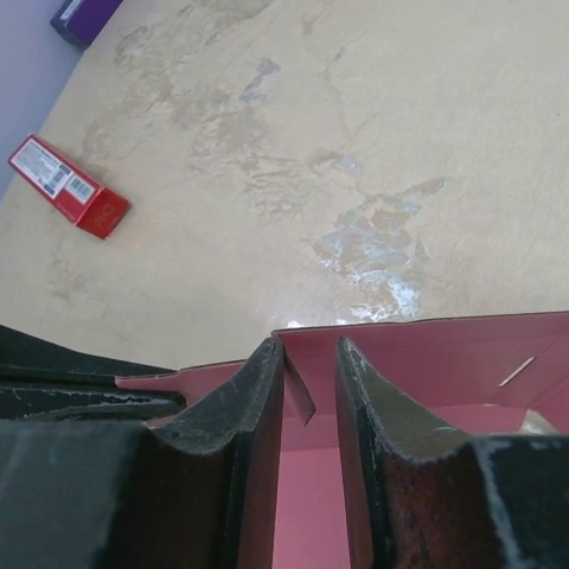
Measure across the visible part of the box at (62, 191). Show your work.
Actual span ≈ 4.7 cm
Edge pixels: (53, 204), (80, 168)
Span in pixels = √((80 - 53)² + (204 - 168)²) = 45 px
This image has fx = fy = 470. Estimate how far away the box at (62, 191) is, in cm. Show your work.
Distance from the camera = focal length × actual span / span in pixels = 470 × 4.7 / 45 = 49.1 cm
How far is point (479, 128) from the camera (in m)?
0.361
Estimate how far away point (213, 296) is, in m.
0.408
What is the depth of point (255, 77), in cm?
49.2
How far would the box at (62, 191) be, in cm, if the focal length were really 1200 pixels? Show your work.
Distance from the camera = focal length × actual span / span in pixels = 1200 × 4.7 / 45 = 125.3 cm
